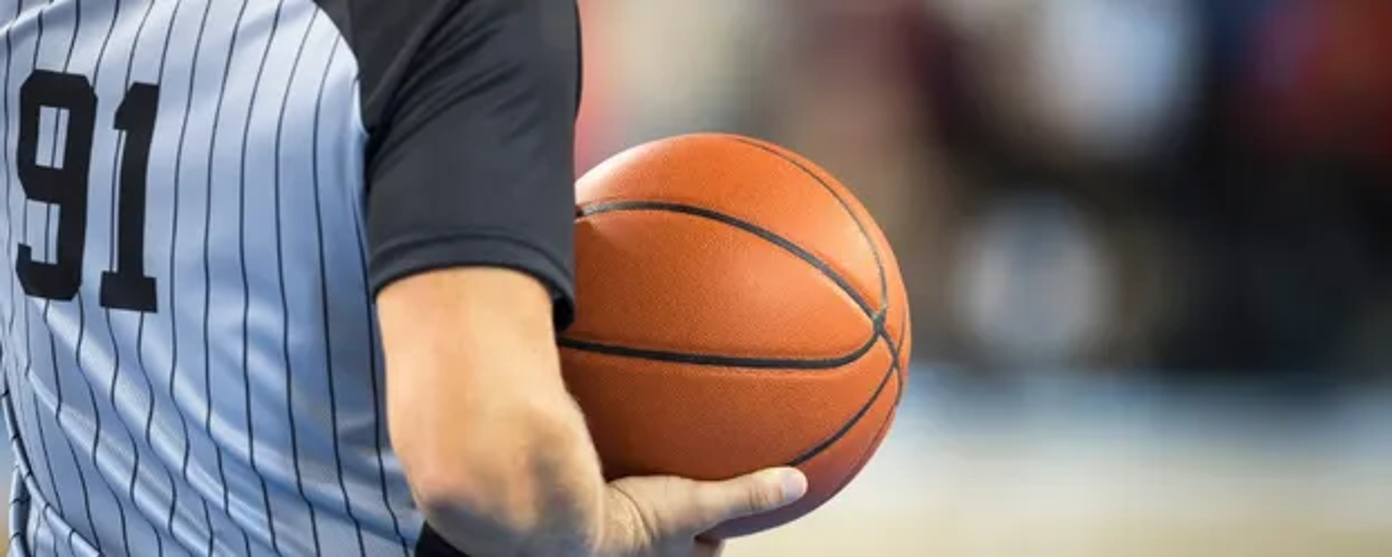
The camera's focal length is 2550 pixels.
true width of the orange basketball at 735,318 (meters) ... 0.24
